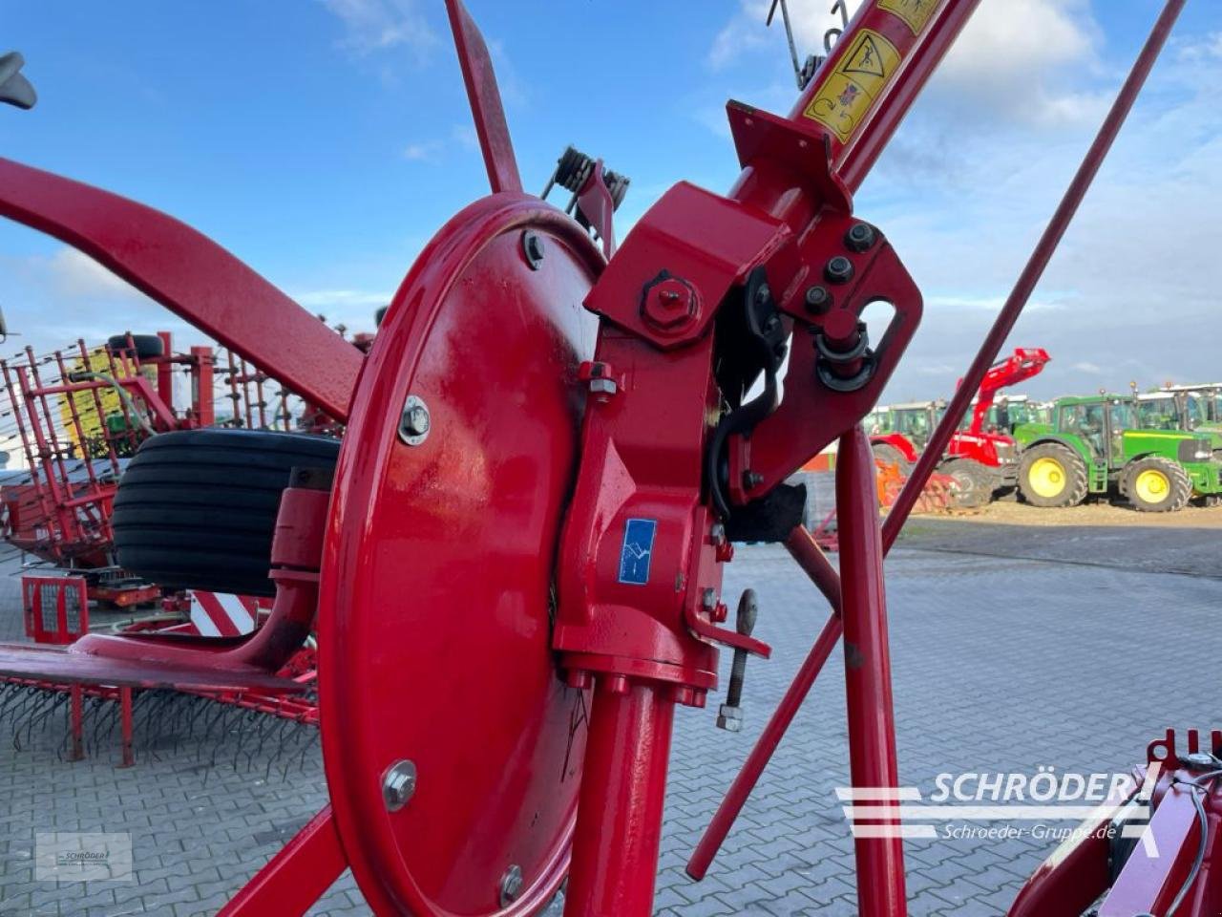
* **range to the black tire at (209, 505):** 1.61 m.
